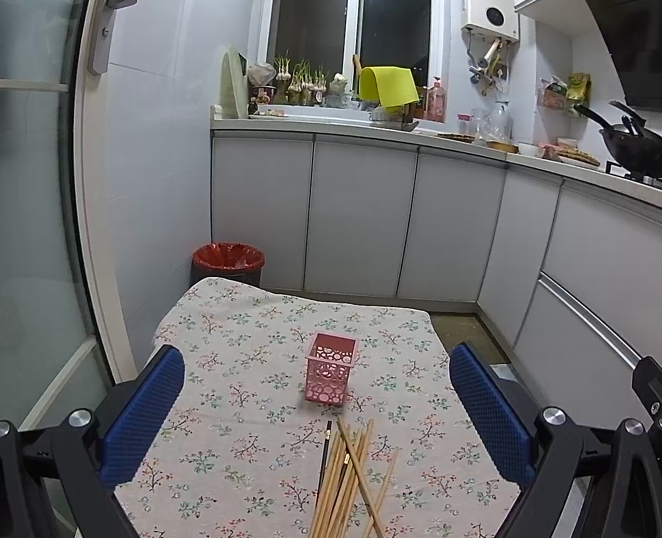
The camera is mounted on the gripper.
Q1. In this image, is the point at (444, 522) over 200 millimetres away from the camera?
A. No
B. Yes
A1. B.

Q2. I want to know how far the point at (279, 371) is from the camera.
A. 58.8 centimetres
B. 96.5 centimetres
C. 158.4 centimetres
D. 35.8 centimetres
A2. A.

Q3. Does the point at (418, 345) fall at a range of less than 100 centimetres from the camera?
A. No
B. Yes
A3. B.

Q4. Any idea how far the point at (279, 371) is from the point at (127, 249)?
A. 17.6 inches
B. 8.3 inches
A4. A.

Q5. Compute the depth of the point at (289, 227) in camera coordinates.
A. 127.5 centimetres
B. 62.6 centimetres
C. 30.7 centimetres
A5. A.

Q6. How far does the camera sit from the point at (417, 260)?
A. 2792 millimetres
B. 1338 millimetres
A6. B.

